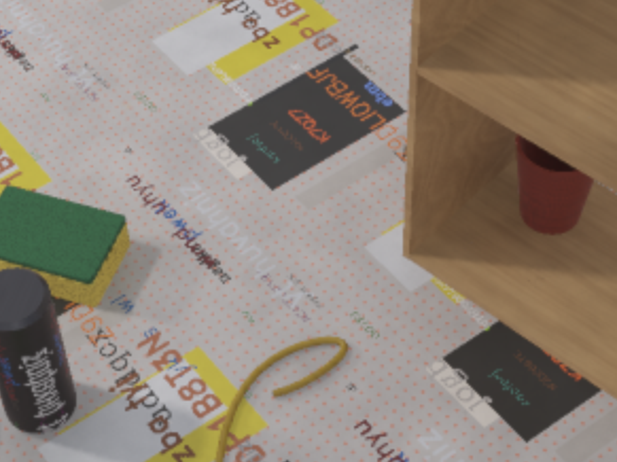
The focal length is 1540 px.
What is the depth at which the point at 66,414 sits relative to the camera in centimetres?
109.7

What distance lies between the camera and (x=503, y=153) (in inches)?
48.25

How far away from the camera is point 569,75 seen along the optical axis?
40.41 inches

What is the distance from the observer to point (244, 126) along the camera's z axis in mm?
1289

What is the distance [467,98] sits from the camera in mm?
1018

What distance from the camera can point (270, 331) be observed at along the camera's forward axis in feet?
3.788

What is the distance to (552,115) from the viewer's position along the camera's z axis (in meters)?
1.004

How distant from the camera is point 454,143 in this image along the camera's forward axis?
3.756 ft

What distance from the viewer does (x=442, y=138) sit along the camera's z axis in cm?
112.4
